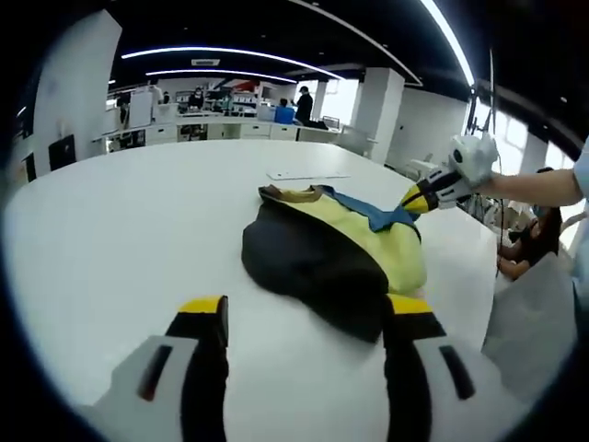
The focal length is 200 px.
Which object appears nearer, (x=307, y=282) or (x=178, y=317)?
(x=178, y=317)

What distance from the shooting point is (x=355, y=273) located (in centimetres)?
17.6

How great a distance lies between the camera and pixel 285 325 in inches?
6.74

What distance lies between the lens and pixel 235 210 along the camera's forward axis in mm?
341

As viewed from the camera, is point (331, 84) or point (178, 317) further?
point (331, 84)

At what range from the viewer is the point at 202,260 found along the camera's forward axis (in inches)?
8.76

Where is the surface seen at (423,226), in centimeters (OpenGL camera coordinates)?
(31.3, -2.5, -43.2)

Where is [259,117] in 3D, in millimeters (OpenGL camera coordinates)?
(-678, 1558, -2731)

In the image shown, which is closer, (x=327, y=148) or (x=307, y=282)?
(x=307, y=282)

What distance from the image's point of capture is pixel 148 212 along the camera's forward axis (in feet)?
0.909

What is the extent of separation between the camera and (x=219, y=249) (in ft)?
0.813

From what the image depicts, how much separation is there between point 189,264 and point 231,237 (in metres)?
0.081

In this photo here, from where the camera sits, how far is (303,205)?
1.270 feet

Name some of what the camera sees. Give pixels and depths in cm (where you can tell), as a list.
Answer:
- round white table [120, 231]
- thin pale strip [308, 174]: 59.2 cm
- white pillar [382, 110]: 365.7 cm

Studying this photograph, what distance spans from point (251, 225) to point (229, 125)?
2.761m

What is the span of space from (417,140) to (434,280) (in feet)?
17.324

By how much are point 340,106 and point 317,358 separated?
246.61 inches

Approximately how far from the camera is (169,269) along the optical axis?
193mm
